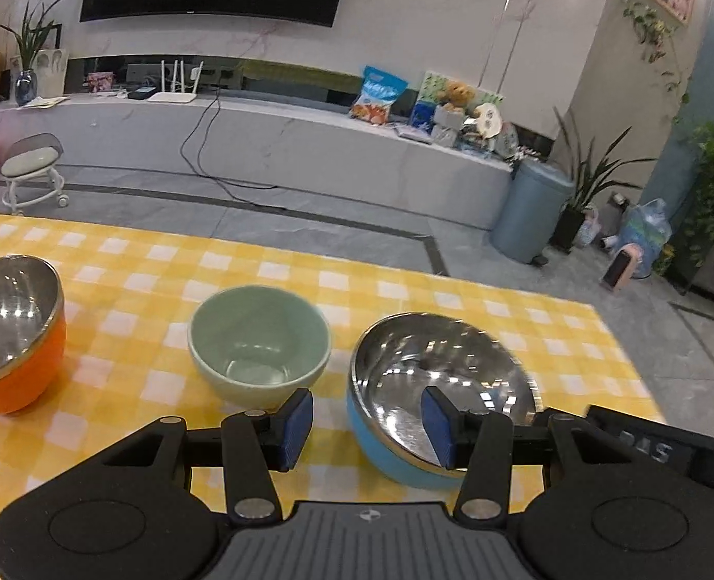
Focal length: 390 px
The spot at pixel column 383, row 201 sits 156.9 cm from the camera.
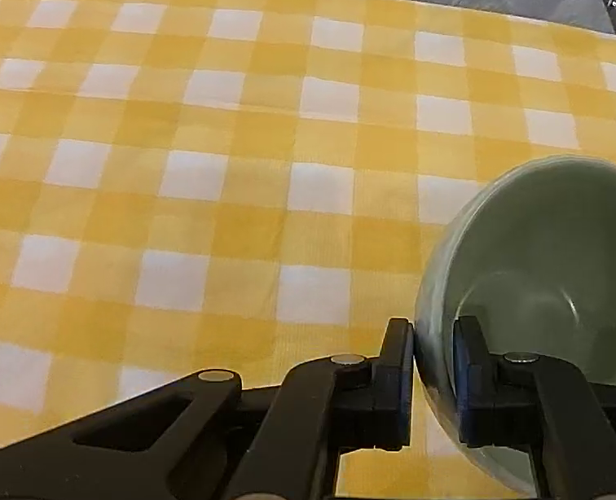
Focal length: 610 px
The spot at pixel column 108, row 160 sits 29.2 cm from the camera.
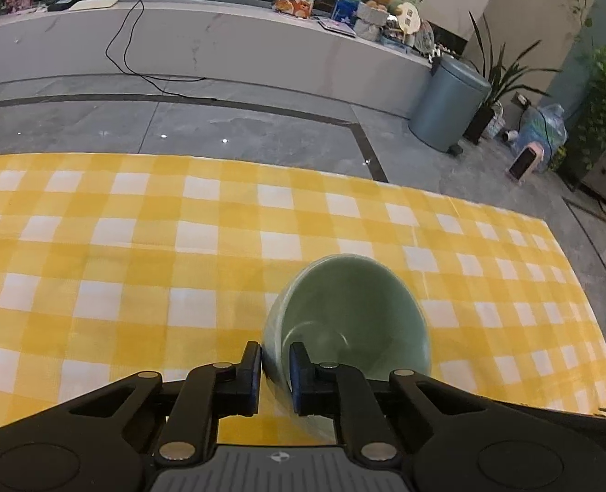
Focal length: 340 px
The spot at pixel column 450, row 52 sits 144.2 cm from the camera.
